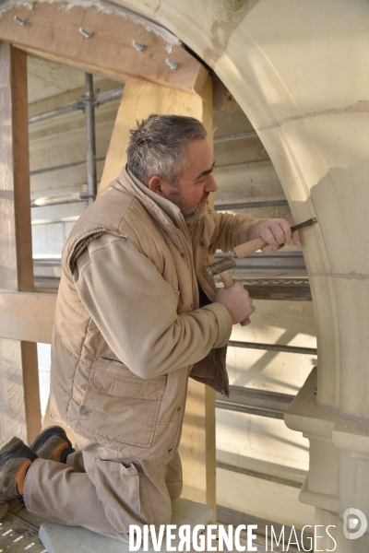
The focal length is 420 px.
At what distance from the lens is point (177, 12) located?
183 centimetres

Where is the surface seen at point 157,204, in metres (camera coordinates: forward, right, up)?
(1.58, -0.10, 0.27)

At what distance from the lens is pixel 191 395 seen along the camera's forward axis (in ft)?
7.48

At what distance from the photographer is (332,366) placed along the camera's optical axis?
1702 millimetres

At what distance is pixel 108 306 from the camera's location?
137 centimetres

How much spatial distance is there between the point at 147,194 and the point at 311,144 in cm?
65

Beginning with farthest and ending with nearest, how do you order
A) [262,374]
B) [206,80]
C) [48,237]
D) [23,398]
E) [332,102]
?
[48,237]
[262,374]
[23,398]
[206,80]
[332,102]

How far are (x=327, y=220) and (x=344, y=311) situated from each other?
35 centimetres

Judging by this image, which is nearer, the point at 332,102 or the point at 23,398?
the point at 332,102

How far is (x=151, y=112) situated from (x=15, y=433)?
2.23 meters

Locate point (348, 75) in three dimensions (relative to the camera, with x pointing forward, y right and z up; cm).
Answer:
(147, 57, 70)

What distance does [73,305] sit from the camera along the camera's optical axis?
64.1 inches

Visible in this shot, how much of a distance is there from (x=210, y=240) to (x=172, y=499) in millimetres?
1198

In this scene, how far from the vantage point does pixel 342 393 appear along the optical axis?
1.68 meters

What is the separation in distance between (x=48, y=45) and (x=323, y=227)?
189cm

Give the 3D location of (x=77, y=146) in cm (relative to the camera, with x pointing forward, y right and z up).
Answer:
(465, -117, 144)

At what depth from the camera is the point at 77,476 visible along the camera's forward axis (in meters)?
1.71

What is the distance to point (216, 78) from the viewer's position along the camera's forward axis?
2244 millimetres

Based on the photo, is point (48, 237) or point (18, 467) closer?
point (18, 467)

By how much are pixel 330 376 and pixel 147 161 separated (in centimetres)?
113

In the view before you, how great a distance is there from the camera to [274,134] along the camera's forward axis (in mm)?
1680

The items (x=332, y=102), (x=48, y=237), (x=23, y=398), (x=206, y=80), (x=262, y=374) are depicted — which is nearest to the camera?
(x=332, y=102)

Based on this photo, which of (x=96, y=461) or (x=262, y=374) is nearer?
(x=96, y=461)
